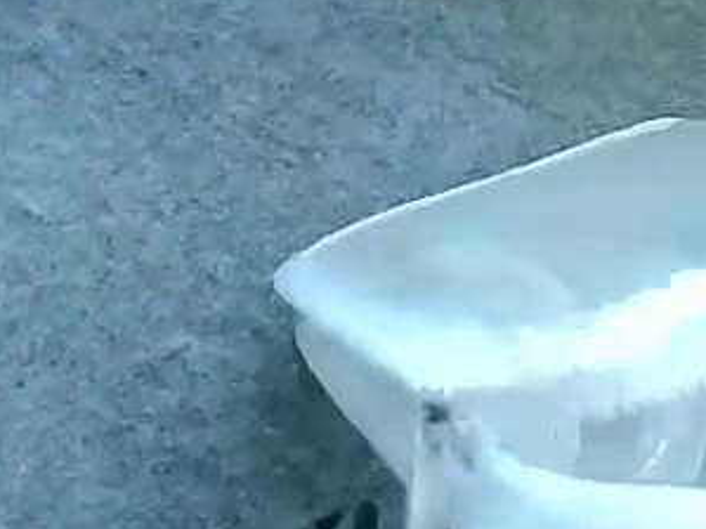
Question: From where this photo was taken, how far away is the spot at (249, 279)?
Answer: 302 millimeters

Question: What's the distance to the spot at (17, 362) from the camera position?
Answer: 293 millimeters

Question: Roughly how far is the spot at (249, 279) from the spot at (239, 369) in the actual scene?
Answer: 28 millimeters

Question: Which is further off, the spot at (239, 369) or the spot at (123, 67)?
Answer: The spot at (123, 67)

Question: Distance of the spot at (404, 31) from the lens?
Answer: 352 millimeters

